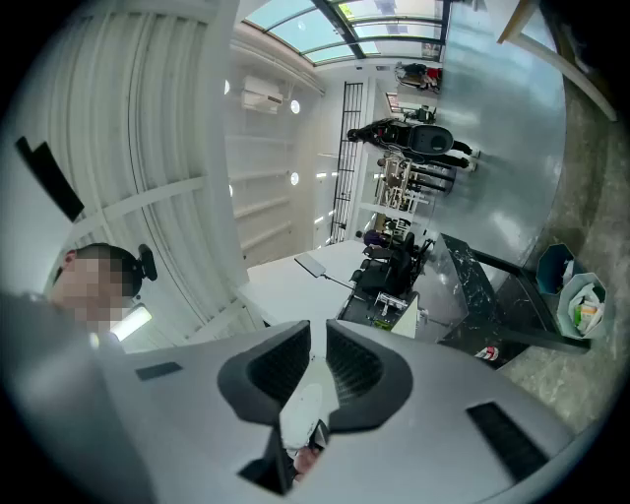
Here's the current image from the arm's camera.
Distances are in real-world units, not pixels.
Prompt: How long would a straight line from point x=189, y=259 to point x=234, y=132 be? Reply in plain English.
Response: Around 4.76 metres, point to point.

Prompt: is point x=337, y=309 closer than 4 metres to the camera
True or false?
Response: true

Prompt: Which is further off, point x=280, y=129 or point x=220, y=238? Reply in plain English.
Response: Point x=280, y=129 is the farther one.

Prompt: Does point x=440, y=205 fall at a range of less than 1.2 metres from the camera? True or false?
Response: false

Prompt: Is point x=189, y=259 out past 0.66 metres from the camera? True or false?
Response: true

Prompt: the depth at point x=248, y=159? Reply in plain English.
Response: 4.74 metres, roughly.

